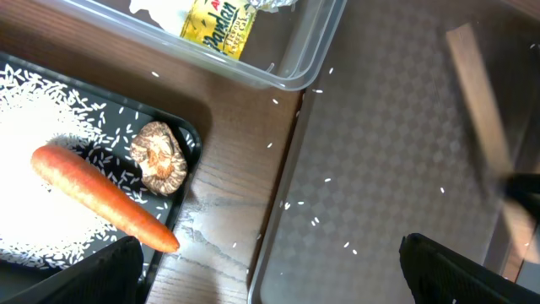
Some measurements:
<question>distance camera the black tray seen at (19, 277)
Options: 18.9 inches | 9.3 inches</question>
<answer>9.3 inches</answer>
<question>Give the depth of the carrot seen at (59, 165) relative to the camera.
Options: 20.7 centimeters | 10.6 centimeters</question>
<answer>20.7 centimeters</answer>
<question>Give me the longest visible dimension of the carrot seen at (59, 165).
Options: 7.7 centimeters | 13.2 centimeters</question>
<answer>13.2 centimeters</answer>
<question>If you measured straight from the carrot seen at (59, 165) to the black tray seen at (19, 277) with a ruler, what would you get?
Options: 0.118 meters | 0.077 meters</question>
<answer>0.118 meters</answer>
